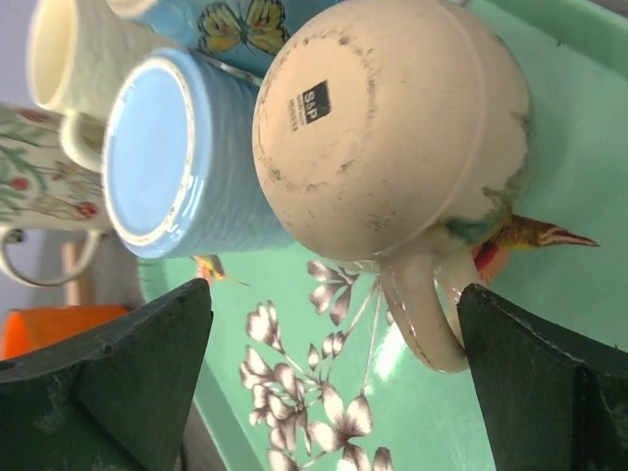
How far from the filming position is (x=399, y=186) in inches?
4.60

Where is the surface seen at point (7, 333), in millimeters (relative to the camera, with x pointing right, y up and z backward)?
(-257, -82, -370)

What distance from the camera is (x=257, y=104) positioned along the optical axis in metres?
0.15

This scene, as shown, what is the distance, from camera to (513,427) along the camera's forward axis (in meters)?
0.10

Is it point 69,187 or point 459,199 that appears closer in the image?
point 459,199

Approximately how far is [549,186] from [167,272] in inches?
11.54

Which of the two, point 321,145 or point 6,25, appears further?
point 6,25

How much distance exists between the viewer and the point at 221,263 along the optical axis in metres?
0.31

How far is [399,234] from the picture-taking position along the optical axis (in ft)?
0.41

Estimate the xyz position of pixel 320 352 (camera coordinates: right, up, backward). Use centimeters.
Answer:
(0.4, -6.7, -24.2)

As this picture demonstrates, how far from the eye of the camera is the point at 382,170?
0.12 meters

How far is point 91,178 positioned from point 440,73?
339 millimetres

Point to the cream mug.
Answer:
(402, 146)

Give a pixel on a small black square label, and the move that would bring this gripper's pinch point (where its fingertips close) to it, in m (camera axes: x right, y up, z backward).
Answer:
(311, 103), offset (-0.008, 0.060, 0.020)

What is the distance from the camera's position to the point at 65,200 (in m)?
0.36

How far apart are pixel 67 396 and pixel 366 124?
0.09m

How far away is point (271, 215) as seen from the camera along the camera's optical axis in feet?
0.72

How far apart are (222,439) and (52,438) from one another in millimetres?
239

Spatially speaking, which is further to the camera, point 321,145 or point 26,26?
point 26,26
